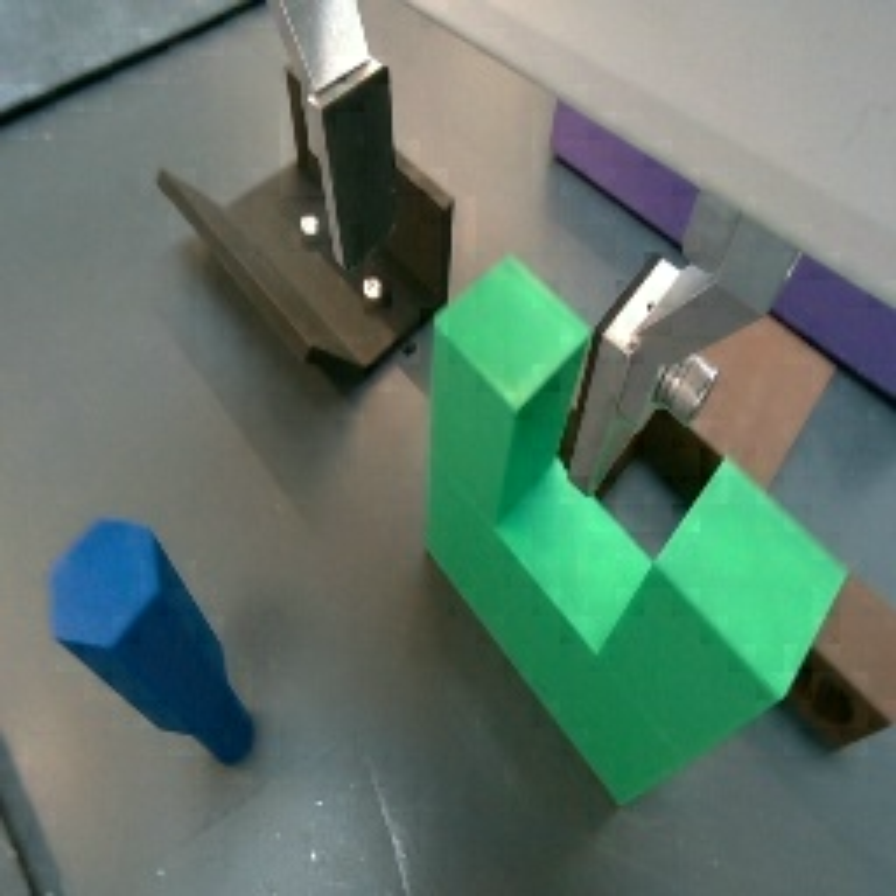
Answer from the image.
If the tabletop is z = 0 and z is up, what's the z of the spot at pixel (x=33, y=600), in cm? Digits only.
0.0
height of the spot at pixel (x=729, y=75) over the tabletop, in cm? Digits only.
17.2
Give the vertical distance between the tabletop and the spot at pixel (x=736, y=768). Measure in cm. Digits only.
0.0
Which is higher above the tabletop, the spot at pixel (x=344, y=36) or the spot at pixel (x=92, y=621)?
spot at pixel (x=344, y=36)
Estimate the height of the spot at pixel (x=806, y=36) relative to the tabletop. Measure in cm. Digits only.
17.6
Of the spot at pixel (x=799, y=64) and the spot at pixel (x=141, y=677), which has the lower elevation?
spot at pixel (x=141, y=677)
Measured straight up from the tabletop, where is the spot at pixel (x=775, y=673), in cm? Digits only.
10.0
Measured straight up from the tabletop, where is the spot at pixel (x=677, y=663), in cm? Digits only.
8.1
